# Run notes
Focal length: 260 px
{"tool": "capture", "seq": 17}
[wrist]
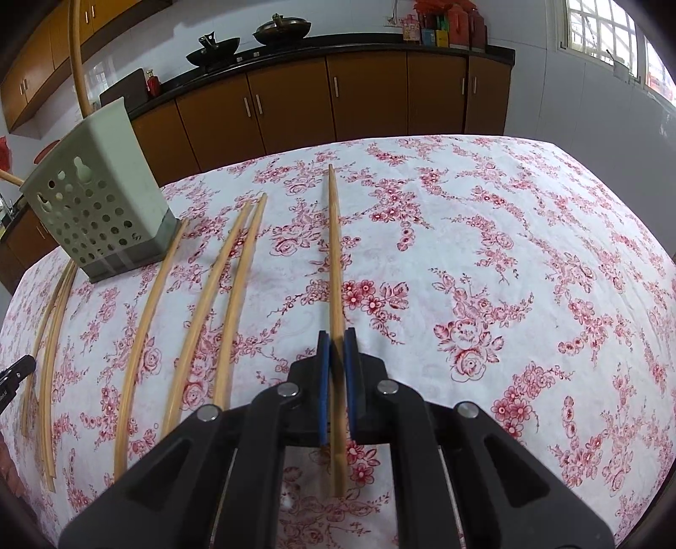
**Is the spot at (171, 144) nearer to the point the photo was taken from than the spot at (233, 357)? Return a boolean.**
false

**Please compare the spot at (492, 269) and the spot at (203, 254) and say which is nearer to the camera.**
the spot at (492, 269)

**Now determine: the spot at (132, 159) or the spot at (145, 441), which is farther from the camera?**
the spot at (132, 159)

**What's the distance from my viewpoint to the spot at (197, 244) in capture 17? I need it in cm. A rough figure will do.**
about 20cm

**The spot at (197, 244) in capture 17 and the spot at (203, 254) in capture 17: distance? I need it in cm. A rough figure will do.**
about 2cm

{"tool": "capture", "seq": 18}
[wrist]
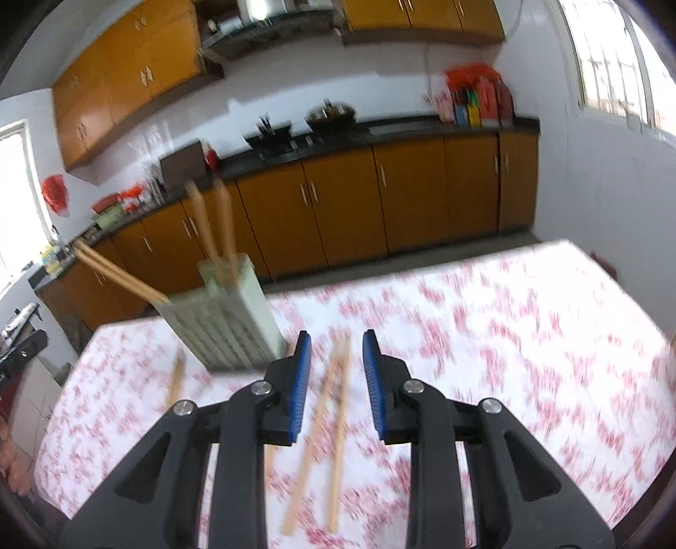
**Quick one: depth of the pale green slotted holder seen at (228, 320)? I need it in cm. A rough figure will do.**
about 27cm

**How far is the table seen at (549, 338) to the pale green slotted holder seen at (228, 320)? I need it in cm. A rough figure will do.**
about 42cm

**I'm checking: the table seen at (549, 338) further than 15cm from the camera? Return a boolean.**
true

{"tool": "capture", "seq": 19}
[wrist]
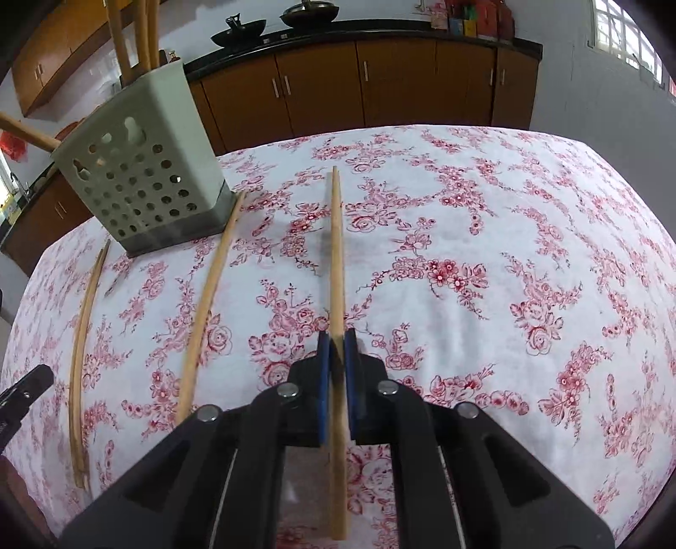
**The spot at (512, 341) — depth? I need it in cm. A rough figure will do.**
about 12cm

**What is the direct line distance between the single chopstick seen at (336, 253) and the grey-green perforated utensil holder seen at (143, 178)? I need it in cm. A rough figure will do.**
about 16cm

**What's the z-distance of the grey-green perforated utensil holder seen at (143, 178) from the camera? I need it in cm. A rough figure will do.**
about 15cm

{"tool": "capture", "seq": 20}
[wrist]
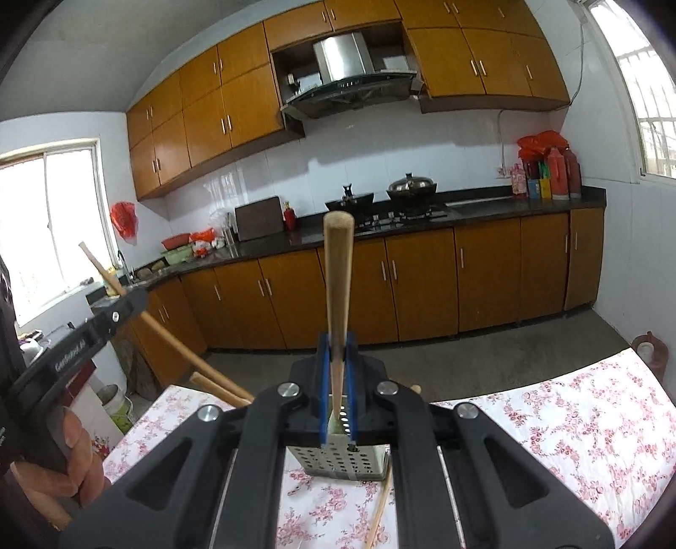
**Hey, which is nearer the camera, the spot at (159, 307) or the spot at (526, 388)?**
the spot at (526, 388)

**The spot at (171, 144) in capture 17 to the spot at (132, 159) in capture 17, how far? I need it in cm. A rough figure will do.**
about 128cm

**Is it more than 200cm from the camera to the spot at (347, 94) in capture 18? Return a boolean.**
false

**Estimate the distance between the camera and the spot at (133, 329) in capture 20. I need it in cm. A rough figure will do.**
about 127cm

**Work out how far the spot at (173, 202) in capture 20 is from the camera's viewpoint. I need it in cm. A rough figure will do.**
about 221cm

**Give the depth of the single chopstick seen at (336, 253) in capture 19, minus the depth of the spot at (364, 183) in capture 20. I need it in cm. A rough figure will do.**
-165cm

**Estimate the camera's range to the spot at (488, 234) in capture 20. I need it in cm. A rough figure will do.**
about 123cm

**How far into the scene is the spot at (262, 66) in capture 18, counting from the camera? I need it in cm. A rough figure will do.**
about 136cm

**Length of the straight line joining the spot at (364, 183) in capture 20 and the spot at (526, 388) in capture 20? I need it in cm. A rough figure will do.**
about 171cm

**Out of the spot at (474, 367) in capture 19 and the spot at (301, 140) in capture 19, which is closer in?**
the spot at (474, 367) in capture 19

